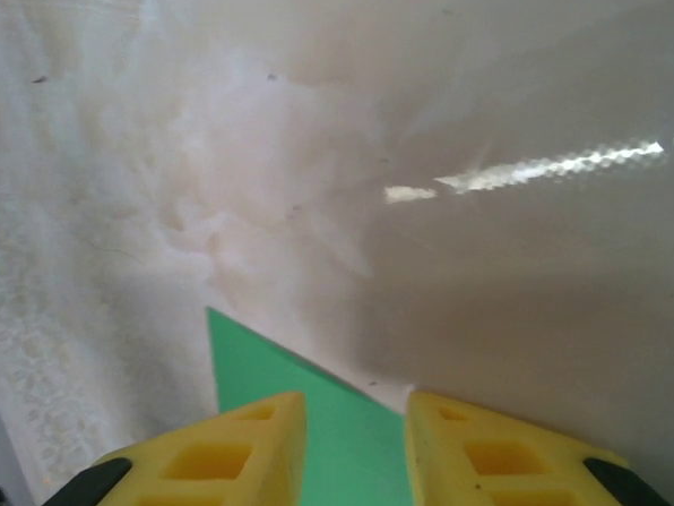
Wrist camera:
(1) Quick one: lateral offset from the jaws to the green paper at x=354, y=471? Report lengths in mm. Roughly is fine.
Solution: left: 1 mm
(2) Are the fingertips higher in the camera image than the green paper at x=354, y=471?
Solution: yes
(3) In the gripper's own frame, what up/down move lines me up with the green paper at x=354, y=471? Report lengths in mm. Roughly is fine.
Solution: down: 27 mm
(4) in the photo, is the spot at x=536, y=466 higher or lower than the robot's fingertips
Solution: lower
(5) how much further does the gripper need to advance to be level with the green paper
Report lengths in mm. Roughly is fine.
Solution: 6 mm
